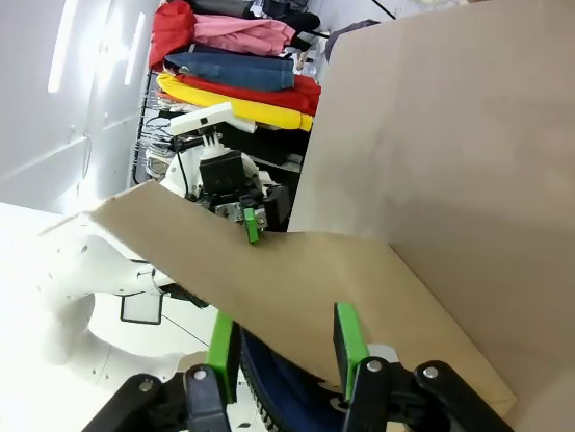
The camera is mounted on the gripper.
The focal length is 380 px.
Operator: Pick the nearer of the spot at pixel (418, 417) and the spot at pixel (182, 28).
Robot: spot at pixel (418, 417)
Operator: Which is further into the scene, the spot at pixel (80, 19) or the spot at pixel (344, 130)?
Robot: spot at pixel (80, 19)
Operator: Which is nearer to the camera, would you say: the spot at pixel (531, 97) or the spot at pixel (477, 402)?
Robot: spot at pixel (477, 402)
